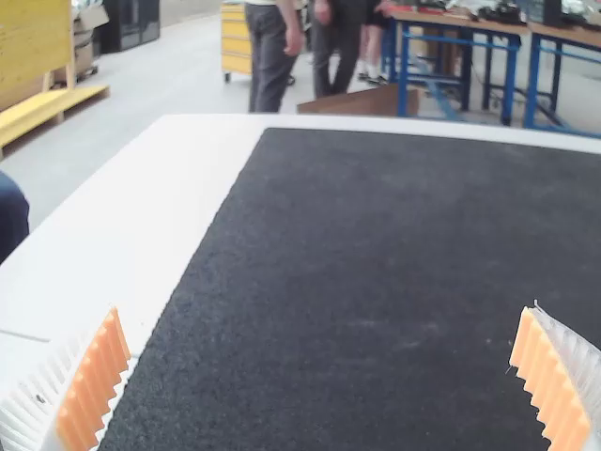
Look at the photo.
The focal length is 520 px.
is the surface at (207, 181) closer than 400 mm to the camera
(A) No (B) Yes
A
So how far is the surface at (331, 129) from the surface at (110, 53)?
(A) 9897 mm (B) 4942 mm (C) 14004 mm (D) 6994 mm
D
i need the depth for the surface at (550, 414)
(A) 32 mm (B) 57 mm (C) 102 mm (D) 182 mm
C
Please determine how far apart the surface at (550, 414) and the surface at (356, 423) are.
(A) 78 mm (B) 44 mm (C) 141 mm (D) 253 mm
D
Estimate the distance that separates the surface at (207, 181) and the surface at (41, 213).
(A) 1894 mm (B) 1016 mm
A
